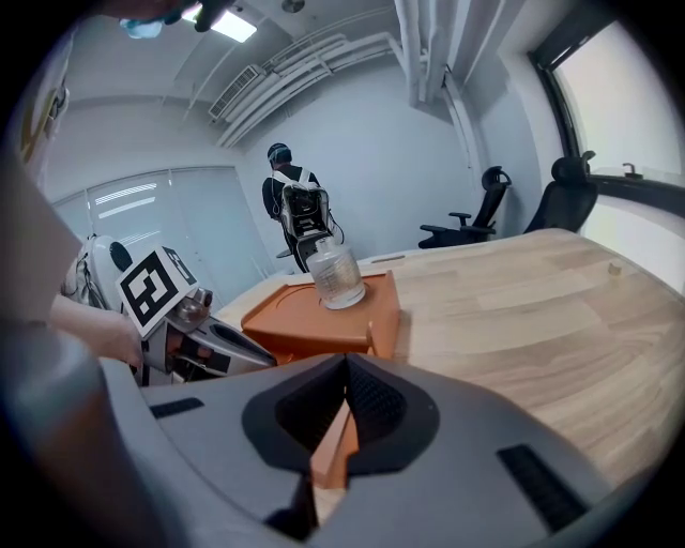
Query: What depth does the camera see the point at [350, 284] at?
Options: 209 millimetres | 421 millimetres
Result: 209 millimetres
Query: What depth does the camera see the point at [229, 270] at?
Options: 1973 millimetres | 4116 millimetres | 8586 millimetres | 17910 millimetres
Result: 1973 millimetres
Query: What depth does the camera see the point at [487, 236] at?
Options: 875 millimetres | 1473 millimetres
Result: 875 millimetres
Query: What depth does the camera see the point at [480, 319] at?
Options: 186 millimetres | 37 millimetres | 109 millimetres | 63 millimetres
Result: 186 millimetres
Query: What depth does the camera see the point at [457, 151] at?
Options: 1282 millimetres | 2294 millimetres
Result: 1282 millimetres
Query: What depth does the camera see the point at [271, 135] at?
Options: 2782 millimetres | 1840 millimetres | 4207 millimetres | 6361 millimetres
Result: 1840 millimetres
